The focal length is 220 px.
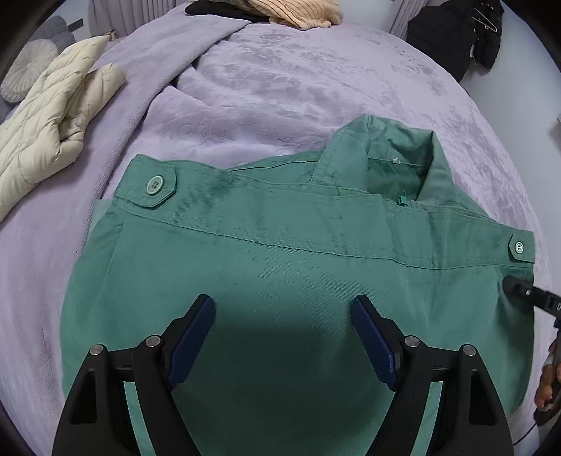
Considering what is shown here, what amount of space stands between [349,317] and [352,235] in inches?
2.02

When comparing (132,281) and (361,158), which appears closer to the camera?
(132,281)

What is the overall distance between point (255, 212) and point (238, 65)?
12.68 inches

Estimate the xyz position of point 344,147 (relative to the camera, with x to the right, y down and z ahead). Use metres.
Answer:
(0.053, -0.078, 0.167)

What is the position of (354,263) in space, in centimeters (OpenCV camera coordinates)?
(4.3, 1.5, 12.4)

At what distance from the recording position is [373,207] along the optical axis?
0.141 m

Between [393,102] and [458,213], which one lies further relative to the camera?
[393,102]

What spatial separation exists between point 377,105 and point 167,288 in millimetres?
349

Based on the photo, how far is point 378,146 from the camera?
0.179 meters

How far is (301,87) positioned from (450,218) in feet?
0.817

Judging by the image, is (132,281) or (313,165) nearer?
(132,281)

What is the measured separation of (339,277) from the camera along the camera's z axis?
0.120 metres

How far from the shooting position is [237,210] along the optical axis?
0.133 metres

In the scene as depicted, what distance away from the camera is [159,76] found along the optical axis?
227mm

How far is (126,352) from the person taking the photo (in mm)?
62

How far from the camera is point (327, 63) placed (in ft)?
1.027

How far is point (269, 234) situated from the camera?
128 millimetres
